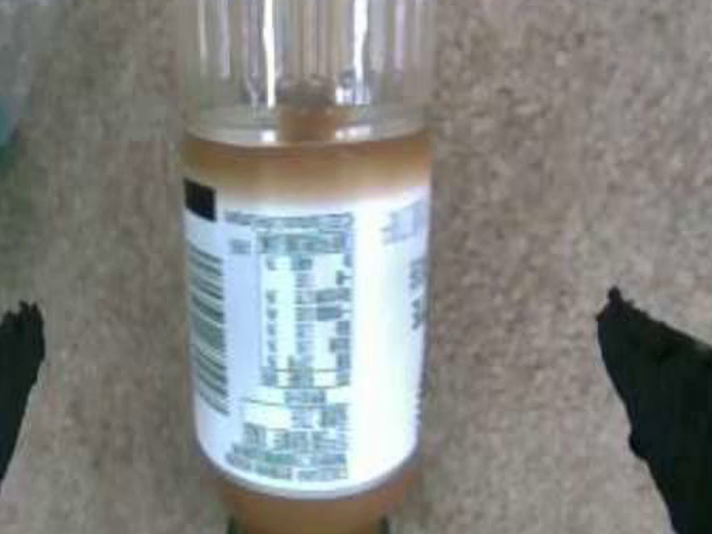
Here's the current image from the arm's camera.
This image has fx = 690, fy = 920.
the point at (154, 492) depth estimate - 19.5 cm.
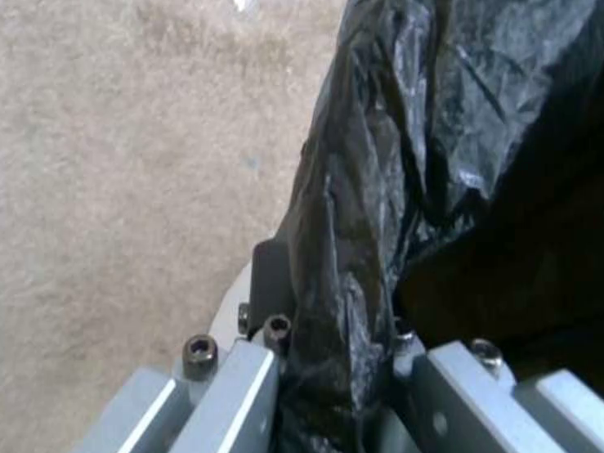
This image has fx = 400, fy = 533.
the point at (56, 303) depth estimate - 26.7 cm.
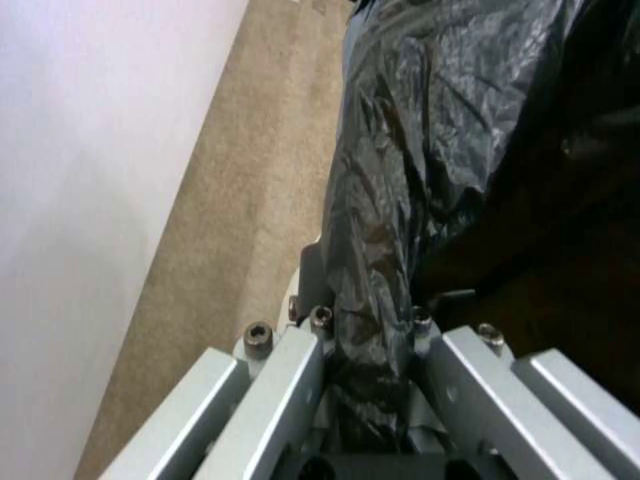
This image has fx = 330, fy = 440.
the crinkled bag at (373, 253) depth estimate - 9.4 cm.
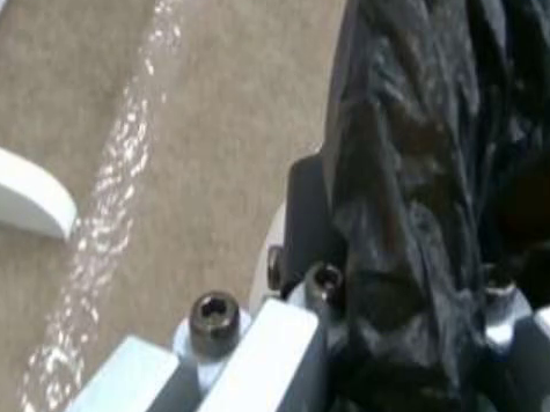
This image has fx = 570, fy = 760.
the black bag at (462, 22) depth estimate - 10.0 cm.
